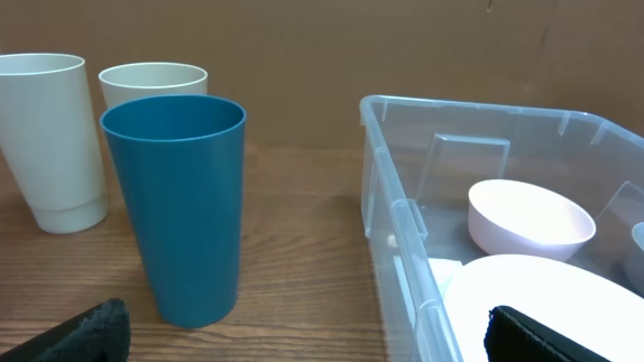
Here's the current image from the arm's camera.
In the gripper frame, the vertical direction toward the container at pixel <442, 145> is down.
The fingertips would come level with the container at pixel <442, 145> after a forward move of 33.3 cm.
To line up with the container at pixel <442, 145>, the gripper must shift right.
